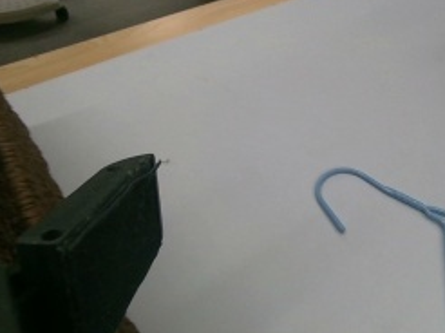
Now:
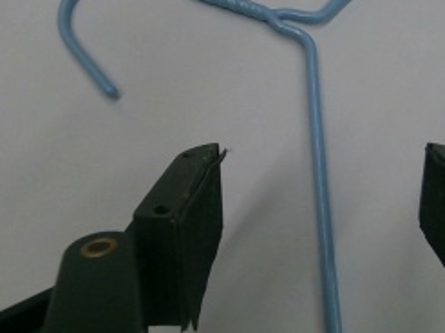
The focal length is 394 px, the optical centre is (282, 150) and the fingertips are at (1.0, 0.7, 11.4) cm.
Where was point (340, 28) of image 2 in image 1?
out of view
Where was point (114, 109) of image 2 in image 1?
[342, 238]
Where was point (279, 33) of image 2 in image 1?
[429, 218]
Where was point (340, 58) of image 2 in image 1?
out of view
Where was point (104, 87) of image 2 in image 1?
[337, 226]
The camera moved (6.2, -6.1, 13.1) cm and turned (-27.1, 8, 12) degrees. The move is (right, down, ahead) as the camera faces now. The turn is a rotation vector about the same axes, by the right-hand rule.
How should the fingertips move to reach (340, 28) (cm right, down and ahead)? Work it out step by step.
Same point in image 1: out of view, so can't triangulate
Estimated depth: about 15.8 cm
Right of the camera = (x - centre x) * depth / focal length = (340 - 282) * 15.8 / 394 = 2.3 cm
Down from the camera = (y - centre y) * depth / focal length = (28 - 150) * 15.8 / 394 = -4.9 cm
From the fingertips = (right, down, depth) - fingertips = (2.3, -4.9, 15.8) - (1.0, 0.7, 11.4) = (1.3, -5.6, 4.4) cm
Is that point where the fingertips would close? no
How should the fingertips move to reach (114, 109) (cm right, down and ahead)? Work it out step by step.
Same point in image 1: (342, 238)
Lens distortion: small
With the camera's turn undone = (342, 238) rotated by (27.1, -8, -12) degrees = (283, 40)
Parallax in x = 283 - 114 = 169 px
Pixels from centre = 283 - 282 = 1 px
Depth = (focal length * move right - pixels from centre * move ahead) / parallax = (394 * 6.2 - 1 * 13.1) / 169 = (2442.8 - 13.1) / 169 = 2429.7 / 169 = 14.4 cm
Right of the camera = (x - centre x) * depth / focal length = (114 - 282) * 14.4 / 394 = -6.1 cm
Down from the camera = (y - centre y) * depth / focal length = (109 - 150) * 14.4 / 394 = -1.5 cm
From the fingertips = (right, down, depth) - fingertips = (-6.1, -1.5, 14.4) - (1.0, 0.7, 11.4) = (-7.1, -2.2, 3.0) cm
Is that point where the fingertips would close? no
